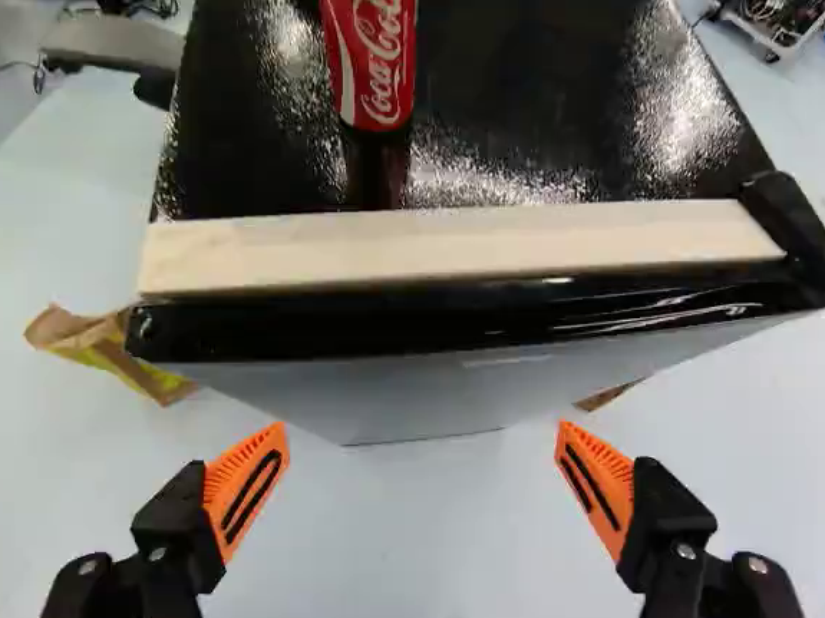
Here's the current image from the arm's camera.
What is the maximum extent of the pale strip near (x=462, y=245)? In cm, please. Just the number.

43.3

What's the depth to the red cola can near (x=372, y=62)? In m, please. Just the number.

0.217

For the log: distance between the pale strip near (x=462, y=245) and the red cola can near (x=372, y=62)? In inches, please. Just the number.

5.1

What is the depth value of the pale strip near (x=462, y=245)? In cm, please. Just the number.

22.6

